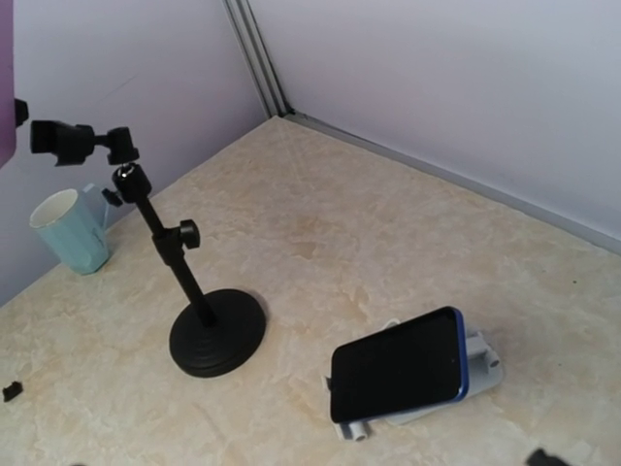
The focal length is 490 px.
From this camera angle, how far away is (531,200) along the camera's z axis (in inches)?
22.32

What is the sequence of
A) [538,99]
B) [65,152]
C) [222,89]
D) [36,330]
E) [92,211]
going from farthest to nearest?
[222,89] → [92,211] → [36,330] → [538,99] → [65,152]

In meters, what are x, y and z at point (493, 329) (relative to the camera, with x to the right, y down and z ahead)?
(0.176, 0.090, 0.444)

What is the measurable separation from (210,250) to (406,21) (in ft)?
1.262

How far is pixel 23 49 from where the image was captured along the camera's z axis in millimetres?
643

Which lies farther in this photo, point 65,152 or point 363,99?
point 363,99

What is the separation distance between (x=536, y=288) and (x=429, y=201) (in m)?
0.185

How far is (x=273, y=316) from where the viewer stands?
540 millimetres

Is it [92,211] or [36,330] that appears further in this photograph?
[92,211]

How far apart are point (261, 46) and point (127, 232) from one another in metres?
0.402

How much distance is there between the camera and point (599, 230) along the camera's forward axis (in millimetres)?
503

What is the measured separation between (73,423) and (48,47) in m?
0.532

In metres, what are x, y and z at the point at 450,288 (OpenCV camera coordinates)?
(0.149, 0.057, 0.495)

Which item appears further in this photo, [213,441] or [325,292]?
[325,292]

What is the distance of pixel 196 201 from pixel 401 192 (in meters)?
0.321

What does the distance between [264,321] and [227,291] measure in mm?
66

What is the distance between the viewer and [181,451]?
17.45 inches

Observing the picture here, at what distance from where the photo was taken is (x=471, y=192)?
59.1 centimetres

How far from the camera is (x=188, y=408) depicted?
0.479 meters

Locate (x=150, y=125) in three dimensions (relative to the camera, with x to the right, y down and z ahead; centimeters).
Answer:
(-26.4, -18.3, 81.3)

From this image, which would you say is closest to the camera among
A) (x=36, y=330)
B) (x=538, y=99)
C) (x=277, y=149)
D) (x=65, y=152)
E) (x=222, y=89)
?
(x=65, y=152)

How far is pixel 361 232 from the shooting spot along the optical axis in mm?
597

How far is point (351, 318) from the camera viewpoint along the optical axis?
0.506 meters
